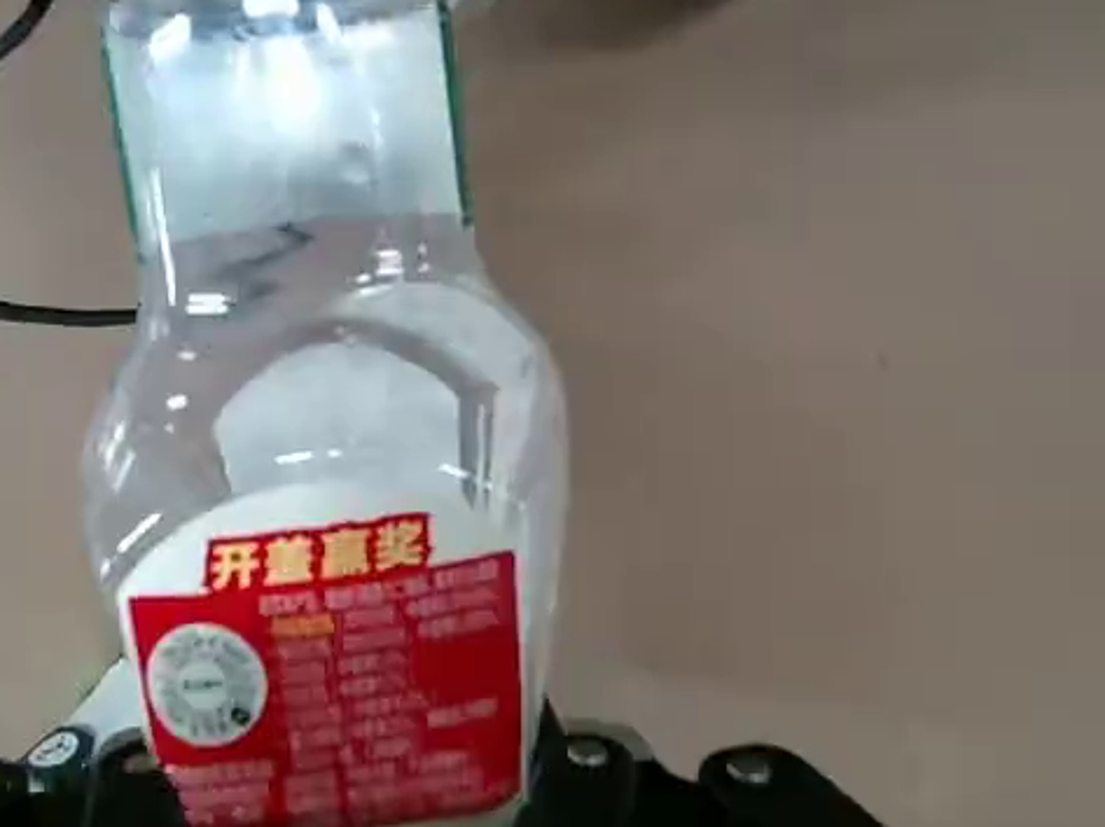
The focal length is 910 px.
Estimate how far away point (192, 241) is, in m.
0.10
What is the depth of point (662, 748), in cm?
61.3
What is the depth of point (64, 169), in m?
0.68
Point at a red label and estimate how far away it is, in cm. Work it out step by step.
Pixel: (335, 692)
Edge pixels: (147, 705), (517, 653)
Apparent size = sqrt((517 - 147)^2 + (705 - 653)^2) = 374 px
True size ≈ 3.9 cm
Distance from the camera = focal length * true size / apparent size = 910 * 3.9 / 374 = 9.5 cm
